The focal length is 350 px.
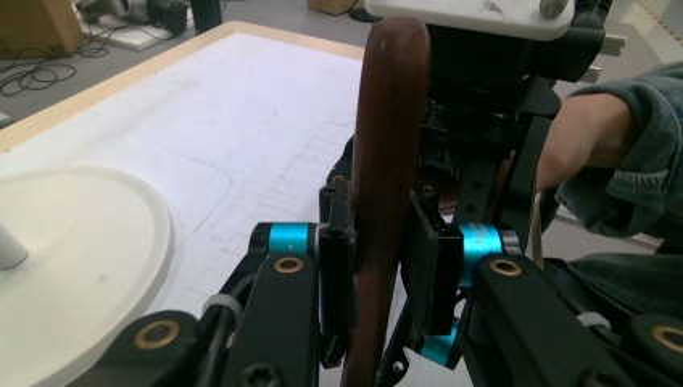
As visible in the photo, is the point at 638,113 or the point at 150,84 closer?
the point at 638,113

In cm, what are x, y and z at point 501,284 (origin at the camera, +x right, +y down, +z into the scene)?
(3.1, 1.7, 6.7)

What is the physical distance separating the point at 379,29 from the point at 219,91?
0.438 metres

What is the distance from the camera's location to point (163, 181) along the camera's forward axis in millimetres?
331

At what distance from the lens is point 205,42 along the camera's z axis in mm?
572

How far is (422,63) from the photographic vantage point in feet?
0.227

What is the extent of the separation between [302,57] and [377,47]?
530mm

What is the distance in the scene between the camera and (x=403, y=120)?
7.3cm

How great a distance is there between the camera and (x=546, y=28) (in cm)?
9.6

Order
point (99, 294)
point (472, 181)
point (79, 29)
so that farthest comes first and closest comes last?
point (79, 29) → point (99, 294) → point (472, 181)

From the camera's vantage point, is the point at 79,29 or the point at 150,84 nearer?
the point at 150,84

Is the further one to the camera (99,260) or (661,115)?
(99,260)

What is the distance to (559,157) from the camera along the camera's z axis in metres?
0.178

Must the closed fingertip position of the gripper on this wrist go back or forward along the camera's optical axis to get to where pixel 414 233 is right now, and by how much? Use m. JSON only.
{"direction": "back", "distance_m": 0.028}

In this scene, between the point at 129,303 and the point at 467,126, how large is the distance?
0.235 metres

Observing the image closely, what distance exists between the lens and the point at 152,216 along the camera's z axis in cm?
28.5

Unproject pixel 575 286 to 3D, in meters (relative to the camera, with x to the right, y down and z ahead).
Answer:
(0.239, 0.095, 0.355)

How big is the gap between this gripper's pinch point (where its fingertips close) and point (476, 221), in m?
0.042

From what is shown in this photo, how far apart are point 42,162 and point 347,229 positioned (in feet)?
1.287

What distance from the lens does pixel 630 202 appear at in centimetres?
22.7

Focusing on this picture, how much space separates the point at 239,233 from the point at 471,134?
21.6cm

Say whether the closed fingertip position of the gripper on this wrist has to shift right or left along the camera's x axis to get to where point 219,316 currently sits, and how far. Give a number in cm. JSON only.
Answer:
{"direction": "left", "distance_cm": 3.3}

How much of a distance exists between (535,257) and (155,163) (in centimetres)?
36.9

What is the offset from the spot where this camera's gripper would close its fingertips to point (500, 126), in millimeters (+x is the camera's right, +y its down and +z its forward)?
(52, -33, 22)

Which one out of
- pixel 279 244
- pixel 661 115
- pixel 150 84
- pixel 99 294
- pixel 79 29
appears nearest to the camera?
pixel 279 244

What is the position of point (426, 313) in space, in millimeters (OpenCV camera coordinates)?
(19, 27, 79)

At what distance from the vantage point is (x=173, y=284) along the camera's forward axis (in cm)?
25.5
